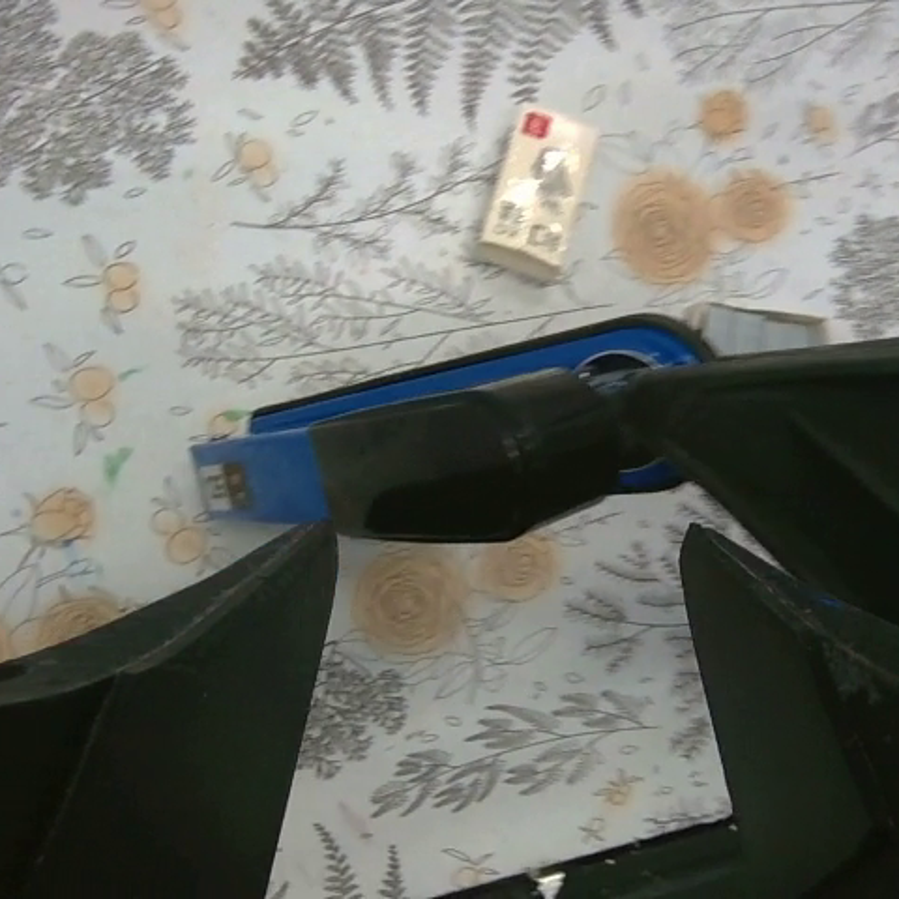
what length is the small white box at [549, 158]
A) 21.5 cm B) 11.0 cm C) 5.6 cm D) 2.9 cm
C
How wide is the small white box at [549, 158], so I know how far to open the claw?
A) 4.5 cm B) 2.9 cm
B
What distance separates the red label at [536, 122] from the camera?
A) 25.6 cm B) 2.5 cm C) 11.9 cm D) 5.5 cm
A
